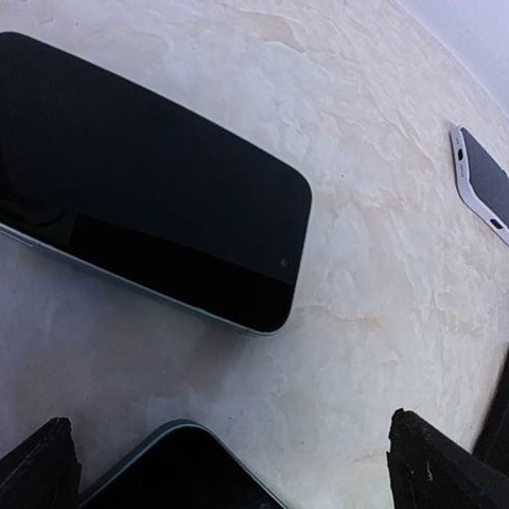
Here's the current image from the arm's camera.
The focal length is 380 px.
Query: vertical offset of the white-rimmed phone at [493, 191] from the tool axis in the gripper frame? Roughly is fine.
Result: Approximately 24 mm up.
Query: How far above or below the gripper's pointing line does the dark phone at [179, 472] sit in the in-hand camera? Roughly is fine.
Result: Around 22 mm down, I think.
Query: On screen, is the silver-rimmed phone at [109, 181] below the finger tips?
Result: No.
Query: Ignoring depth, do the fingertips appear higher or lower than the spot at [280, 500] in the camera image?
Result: In the camera image, the fingertips appear higher than the spot at [280, 500].
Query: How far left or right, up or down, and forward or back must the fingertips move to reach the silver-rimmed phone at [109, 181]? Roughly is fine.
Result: Move 38 mm to the left, 58 mm up and 50 mm forward.
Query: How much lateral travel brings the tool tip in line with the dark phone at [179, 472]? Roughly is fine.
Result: Best guess: 16 mm to the left.
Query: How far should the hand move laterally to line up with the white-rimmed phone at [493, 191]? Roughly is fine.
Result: 218 mm to the right to line up with the white-rimmed phone at [493, 191].
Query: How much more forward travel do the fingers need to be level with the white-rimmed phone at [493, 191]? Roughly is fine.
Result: The white-rimmed phone at [493, 191]: 184 mm.
